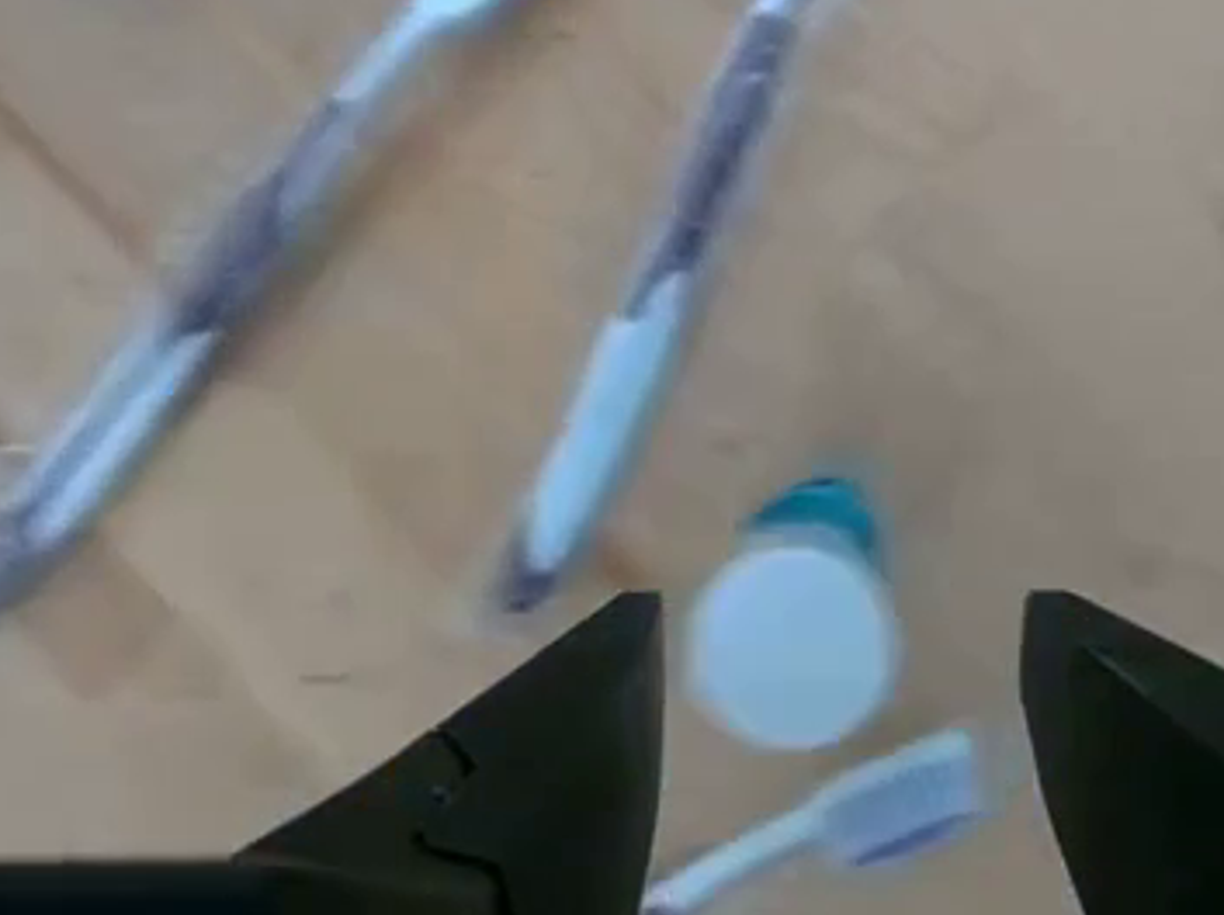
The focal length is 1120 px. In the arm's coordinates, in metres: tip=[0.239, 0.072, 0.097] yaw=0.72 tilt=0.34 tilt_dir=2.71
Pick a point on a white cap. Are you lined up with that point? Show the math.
White cap: at (792, 622)
Going straight down, the gripper lands at: (852, 587)
Gap right in the picture ≈ -0.007 m
Gap up in the picture ≈ -0.005 m
Picture right, in the arm's axes = (cos(yaw), sin(yaw)) = (cos(0.72), sin(0.72)) = (0.752, 0.659)
Picture up, in the arm's axes = (-sin(yaw), cos(yaw)) = (-0.659, 0.752)
Move = gap right * picture right + gap up * picture up = -0.007 * (0.752, 0.659) + (-0.005) * (-0.659, 0.752) = (-0.002, -0.008) m
Goal = tip + move = (0.239, 0.072) + (-0.002, -0.008) = (0.237, 0.064) m
Distance to move = sqrt((-0.002)^2 + (-0.008)^2) = 0.008 m
Lined up (within 0.02 m)? 0.008 < 0.02, so yes
